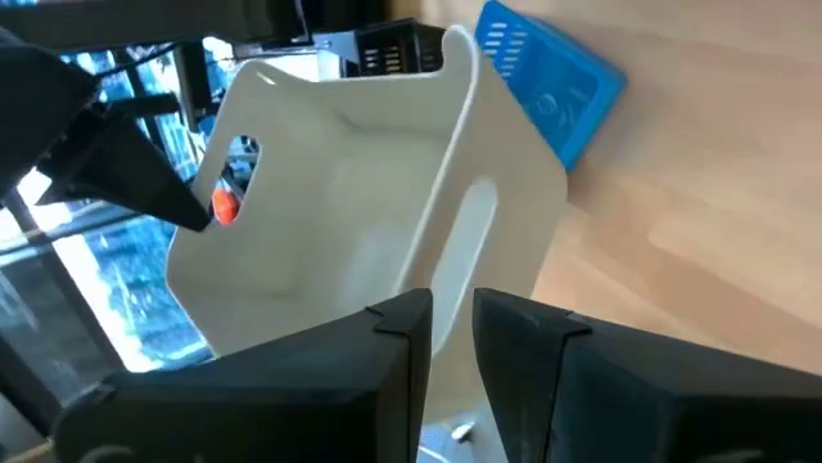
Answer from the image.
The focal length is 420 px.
If the image were mistakenly rotated 180 degrees, which side of centre would the blue basket located at (x=567, y=85) land on, right or left?
left
Compared with the left side of the image, does the right side show more or less of the blue basket located at (x=567, y=85)?
more
